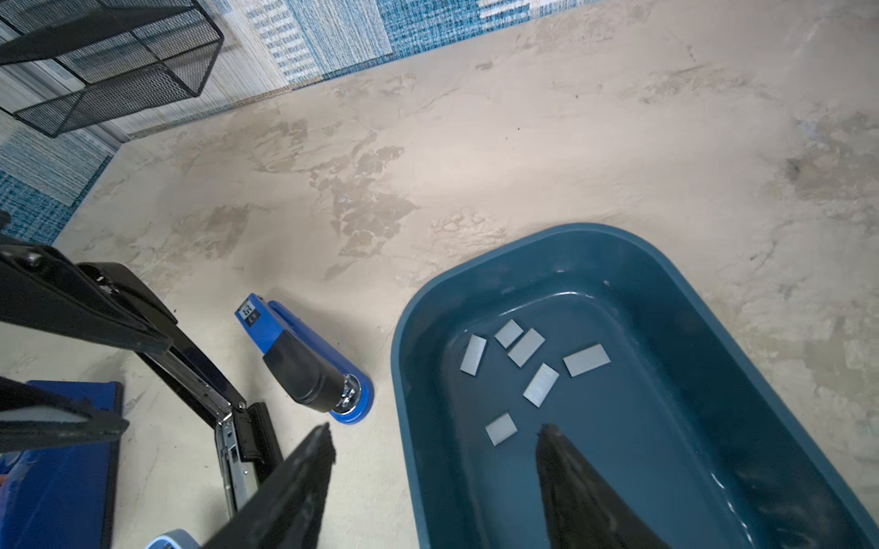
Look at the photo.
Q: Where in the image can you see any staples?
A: (541, 385)
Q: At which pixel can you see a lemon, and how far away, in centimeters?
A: I can't tell, because I don't see any lemon.
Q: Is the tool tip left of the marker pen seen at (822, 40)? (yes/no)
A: I can't see the marker pen here.
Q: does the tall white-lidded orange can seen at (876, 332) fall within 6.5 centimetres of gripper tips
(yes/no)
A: I can't tell, because I don't see any tall white-lidded orange can.
